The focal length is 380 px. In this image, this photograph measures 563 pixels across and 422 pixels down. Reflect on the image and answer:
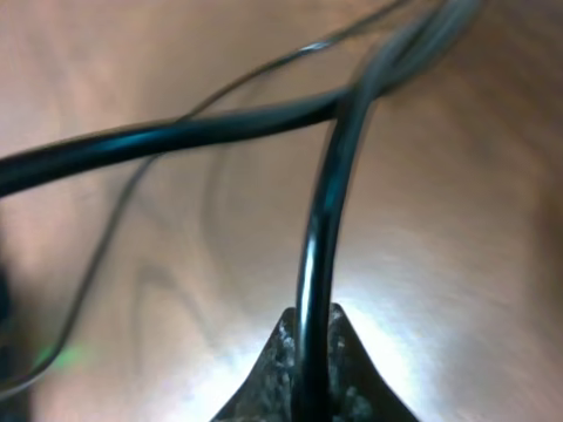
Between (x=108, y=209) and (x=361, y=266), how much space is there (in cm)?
23.7

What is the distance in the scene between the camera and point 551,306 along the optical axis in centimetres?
15.4

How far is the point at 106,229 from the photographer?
0.33 metres

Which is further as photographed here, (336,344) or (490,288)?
(490,288)

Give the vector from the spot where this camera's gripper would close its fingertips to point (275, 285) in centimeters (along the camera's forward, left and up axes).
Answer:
(13.4, 0.9, -1.0)

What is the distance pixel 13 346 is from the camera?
359mm

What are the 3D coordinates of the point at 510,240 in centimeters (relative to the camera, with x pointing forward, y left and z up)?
(16.8, -10.5, -1.4)

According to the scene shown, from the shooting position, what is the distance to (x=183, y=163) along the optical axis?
11.77 inches

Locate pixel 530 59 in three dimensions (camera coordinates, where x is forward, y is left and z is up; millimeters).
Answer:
(182, -125, 76)

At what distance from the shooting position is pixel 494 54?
7.57 inches

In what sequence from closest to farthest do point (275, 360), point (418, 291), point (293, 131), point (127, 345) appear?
point (275, 360) < point (418, 291) < point (293, 131) < point (127, 345)

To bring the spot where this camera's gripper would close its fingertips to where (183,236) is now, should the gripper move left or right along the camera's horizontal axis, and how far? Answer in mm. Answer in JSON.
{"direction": "left", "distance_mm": 76}

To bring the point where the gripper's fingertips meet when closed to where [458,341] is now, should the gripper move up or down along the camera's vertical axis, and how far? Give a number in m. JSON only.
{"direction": "down", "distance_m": 0.026}

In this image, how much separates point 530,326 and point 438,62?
144mm

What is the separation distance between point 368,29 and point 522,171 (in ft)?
0.43

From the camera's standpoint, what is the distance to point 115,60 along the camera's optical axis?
39.5cm

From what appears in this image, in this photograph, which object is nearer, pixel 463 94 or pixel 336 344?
pixel 336 344

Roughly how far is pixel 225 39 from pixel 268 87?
73 millimetres

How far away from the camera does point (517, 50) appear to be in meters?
0.19

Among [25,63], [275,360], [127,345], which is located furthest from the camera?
[25,63]

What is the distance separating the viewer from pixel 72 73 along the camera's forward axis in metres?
0.44

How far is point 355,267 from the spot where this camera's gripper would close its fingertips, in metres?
0.12

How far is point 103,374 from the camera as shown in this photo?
11.37 inches

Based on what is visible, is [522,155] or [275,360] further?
[522,155]

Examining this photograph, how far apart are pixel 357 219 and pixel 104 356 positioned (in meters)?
0.22

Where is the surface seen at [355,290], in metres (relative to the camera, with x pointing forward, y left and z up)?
(0.201, -0.040, -0.042)

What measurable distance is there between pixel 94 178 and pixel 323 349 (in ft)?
1.13
